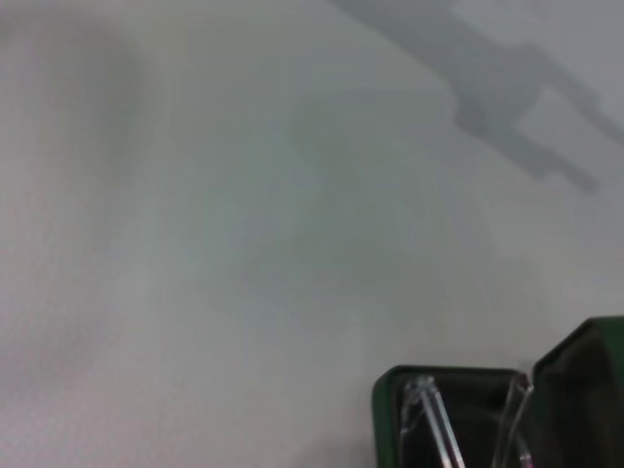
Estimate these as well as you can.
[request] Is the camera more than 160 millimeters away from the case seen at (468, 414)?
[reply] Yep.
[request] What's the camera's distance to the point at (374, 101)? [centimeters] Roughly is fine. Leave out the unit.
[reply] 32
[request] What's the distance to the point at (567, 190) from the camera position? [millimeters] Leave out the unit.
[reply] 328
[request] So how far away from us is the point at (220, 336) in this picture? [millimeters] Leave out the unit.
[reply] 229
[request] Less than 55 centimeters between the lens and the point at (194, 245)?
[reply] Yep.
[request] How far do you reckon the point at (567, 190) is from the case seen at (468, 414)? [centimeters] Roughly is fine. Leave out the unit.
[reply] 16
